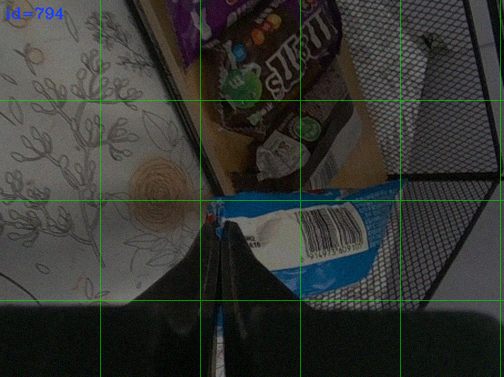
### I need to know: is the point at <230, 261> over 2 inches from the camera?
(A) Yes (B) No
A

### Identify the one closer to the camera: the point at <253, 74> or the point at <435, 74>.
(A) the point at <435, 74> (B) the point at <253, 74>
B

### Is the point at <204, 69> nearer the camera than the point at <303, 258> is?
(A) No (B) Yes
A

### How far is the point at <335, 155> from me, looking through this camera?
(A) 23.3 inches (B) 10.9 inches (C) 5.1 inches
B

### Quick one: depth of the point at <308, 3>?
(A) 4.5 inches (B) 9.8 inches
B

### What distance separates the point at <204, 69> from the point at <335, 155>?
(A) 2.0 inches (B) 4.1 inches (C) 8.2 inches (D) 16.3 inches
B

